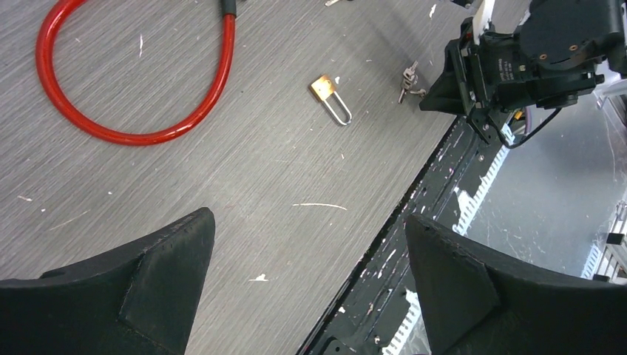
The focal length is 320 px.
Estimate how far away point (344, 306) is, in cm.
43.2
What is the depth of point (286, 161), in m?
0.406
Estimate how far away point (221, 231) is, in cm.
36.8
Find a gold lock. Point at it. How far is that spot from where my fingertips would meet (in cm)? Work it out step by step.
Where the fingertips would meet: pixel (308, 217), depth ≈ 14.9 cm
Gold lock: pixel (323, 86), depth ≈ 42.1 cm
Ahead = object depth - fingertip depth = 42.1 - 14.9 = 27.2 cm
Right of the fingertips ≈ 1.6 cm
Down from the fingertips ≈ -14.0 cm
Straight-line distance = √(ahead² + right² + down²) = √(27.2² + 1.6² + (-14.0)²) = 30.6 cm
